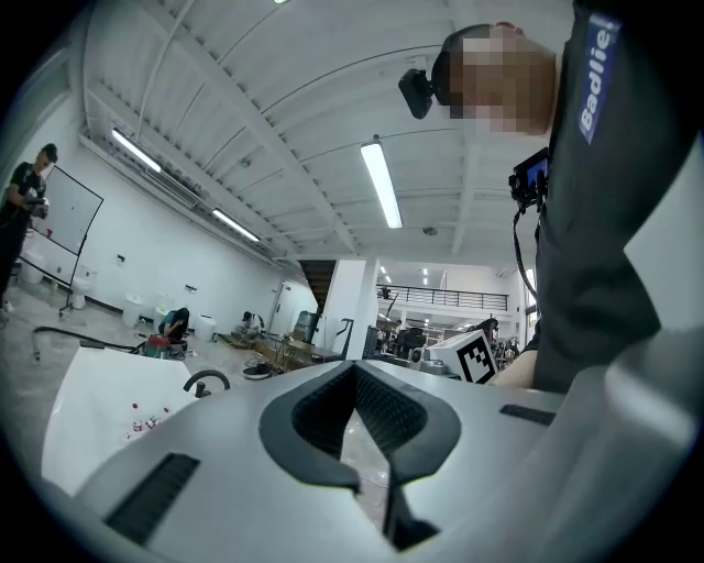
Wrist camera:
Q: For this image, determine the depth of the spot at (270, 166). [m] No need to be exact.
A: 1.9 m
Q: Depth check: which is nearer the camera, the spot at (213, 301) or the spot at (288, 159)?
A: the spot at (288, 159)
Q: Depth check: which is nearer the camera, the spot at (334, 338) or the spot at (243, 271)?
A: the spot at (334, 338)
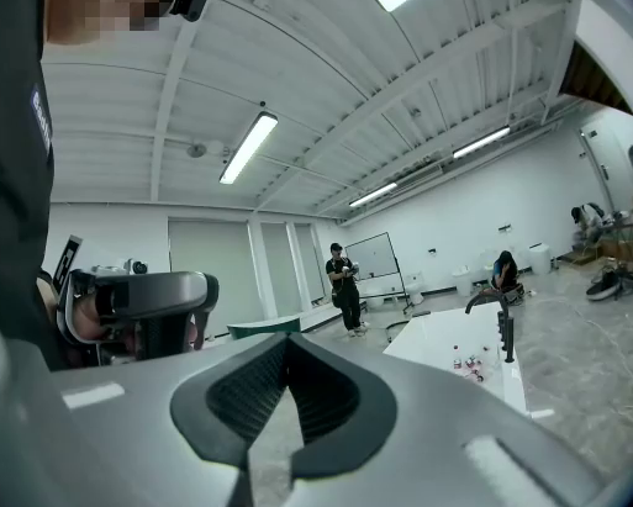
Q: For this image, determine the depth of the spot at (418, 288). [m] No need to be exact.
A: 4.2 m
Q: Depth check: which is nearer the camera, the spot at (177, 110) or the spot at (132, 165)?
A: the spot at (177, 110)
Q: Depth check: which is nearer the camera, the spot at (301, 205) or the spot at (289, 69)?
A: the spot at (289, 69)
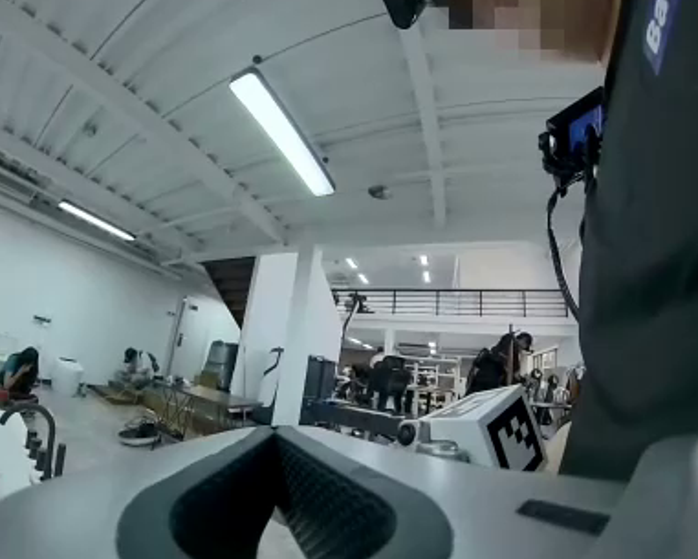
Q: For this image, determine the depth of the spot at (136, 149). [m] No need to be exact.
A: 2.1 m
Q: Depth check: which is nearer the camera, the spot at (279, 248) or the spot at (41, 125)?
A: the spot at (41, 125)
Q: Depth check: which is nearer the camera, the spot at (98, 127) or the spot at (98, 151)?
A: the spot at (98, 127)
